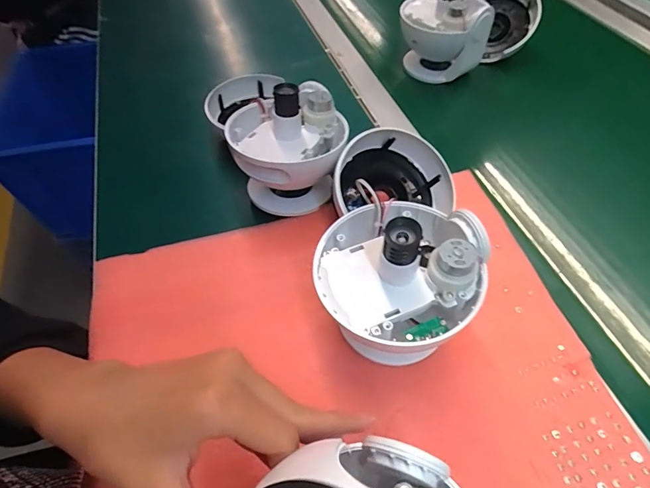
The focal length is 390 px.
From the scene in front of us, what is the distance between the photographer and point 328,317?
1.097 feet

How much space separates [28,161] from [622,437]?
39.29 inches

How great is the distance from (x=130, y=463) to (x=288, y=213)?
0.28m

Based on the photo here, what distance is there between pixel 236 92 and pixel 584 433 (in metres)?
0.49

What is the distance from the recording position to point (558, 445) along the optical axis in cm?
27.3

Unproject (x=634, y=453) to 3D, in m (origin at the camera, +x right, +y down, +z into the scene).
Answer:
(0.213, 0.144, 0.267)

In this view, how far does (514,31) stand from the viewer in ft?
1.85

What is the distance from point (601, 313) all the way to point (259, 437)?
0.32 meters

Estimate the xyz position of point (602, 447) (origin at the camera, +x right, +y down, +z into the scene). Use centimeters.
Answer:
(19.4, 14.2, 27.1)

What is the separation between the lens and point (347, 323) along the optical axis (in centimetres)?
25.2

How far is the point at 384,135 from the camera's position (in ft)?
1.20

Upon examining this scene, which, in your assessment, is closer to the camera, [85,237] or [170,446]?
[170,446]

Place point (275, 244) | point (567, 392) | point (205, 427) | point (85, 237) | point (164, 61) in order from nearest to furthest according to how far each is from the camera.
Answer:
point (205, 427)
point (567, 392)
point (275, 244)
point (164, 61)
point (85, 237)

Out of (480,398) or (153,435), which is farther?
(480,398)

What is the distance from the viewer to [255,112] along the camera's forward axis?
406 millimetres

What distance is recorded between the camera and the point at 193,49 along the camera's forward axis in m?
0.62

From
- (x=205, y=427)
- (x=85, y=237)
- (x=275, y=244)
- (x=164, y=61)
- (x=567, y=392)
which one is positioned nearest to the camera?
(x=205, y=427)

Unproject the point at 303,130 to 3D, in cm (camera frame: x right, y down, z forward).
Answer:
(-2.1, -11.3, 38.6)

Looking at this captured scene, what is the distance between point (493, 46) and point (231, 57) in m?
0.39

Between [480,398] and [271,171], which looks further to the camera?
[271,171]

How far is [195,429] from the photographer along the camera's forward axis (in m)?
0.16

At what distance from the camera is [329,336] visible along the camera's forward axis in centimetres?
32.5

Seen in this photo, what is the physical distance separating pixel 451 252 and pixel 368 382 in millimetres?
123
